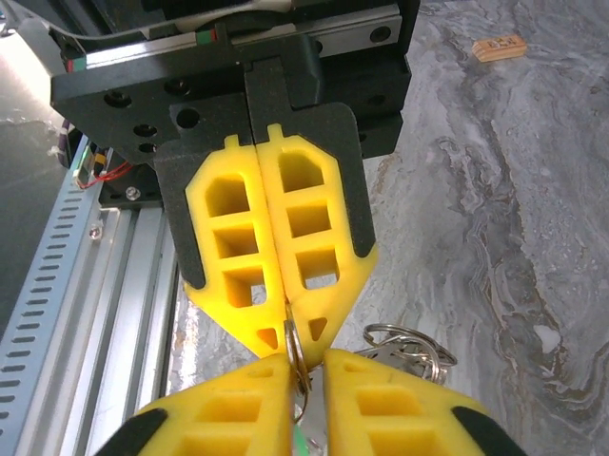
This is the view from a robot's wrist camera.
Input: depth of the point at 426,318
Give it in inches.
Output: 11.6
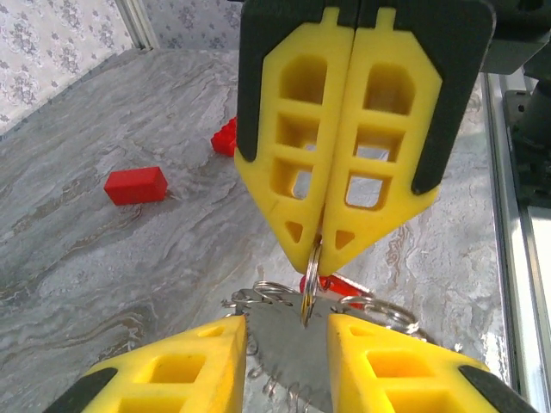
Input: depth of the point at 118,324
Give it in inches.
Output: 11.6
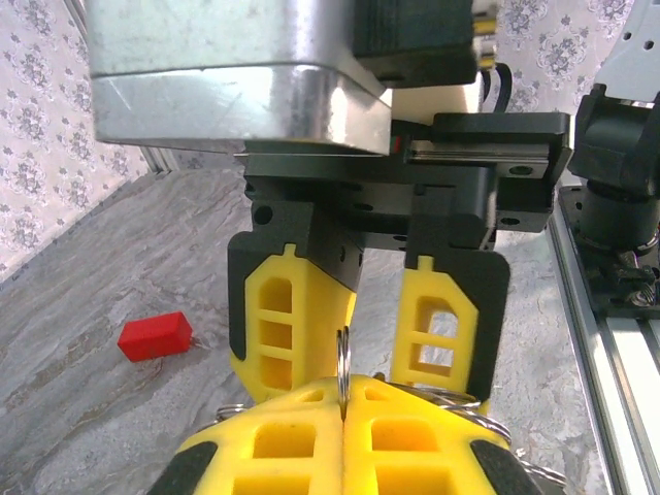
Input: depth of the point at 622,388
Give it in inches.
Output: 11.3
